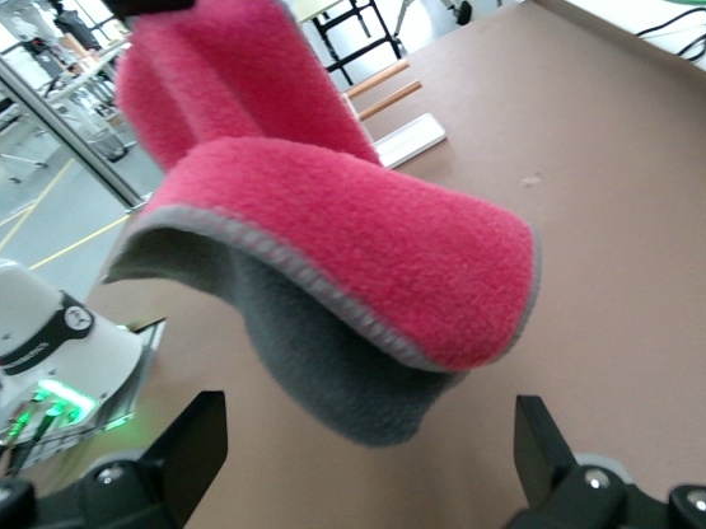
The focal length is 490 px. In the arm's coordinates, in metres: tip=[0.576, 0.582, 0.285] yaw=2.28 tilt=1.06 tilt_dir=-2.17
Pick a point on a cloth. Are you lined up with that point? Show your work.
Cloth: at (341, 251)
Spot straight below the gripper: (375, 404)
Offset right in the image ~ 0.025 m (as if seen from straight overhead; perspective puts the point's pixel left of the landing spot)
Offset up in the image ~ 0.000 m
Image right, in the arm's axes = (cos(yaw), sin(yaw)) = (cos(2.28), sin(2.28)) = (-0.651, 0.759)
Image up, in the arm's axes = (-sin(yaw), cos(yaw)) = (-0.759, -0.651)
Move = offset right * image right + offset up * image up = 0.025 * (-0.651, 0.759) + 0.000 * (-0.759, -0.651) = (-0.016, 0.019) m
Target = tip + move = (0.576, 0.582) + (-0.016, 0.019) = (0.560, 0.601) m
Distance to move = sqrt((-0.016)**2 + 0.019**2) = 0.025 m
Lined up (within 0.02 m)? 0.025 >= 0.02, so no
